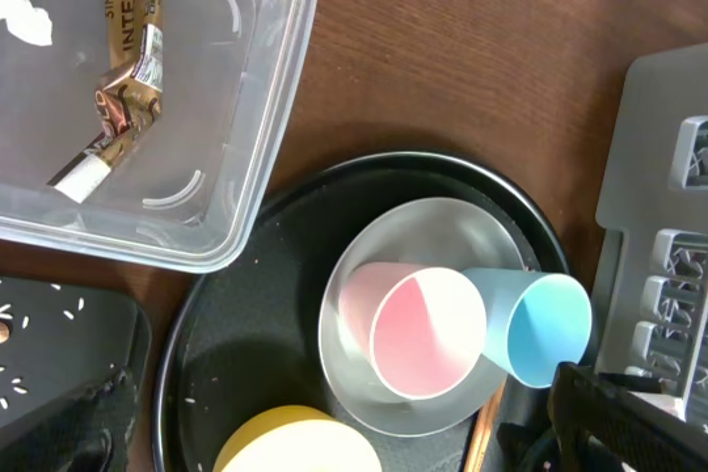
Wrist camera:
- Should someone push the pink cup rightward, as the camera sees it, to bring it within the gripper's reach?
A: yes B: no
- B
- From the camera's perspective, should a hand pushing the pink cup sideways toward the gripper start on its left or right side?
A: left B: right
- B
